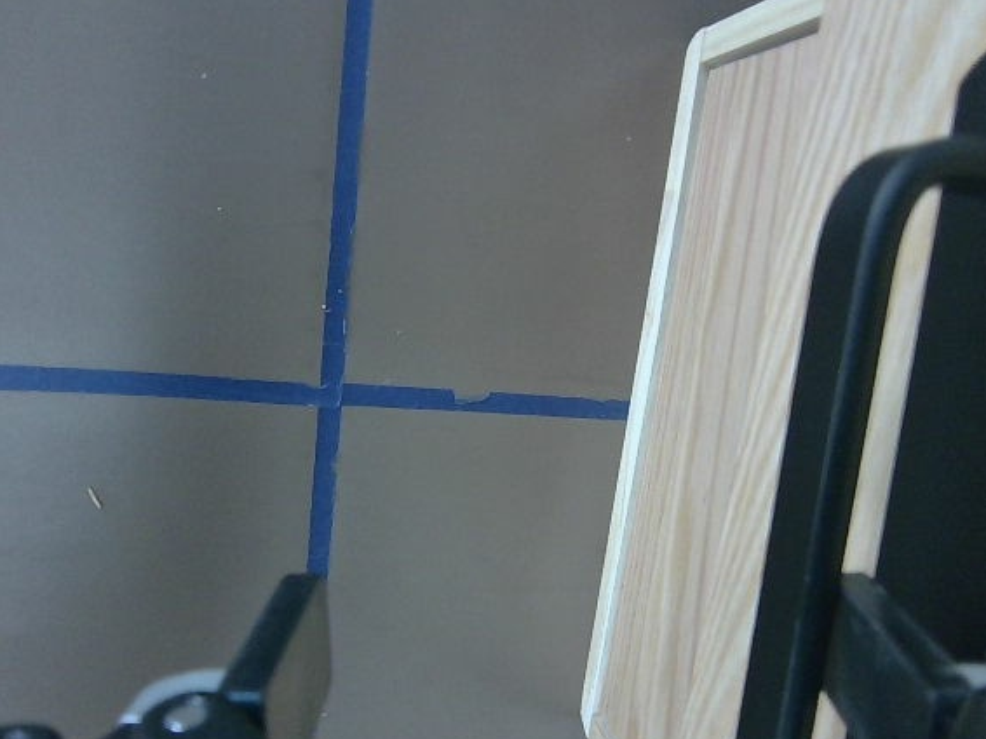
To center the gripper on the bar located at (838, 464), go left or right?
right
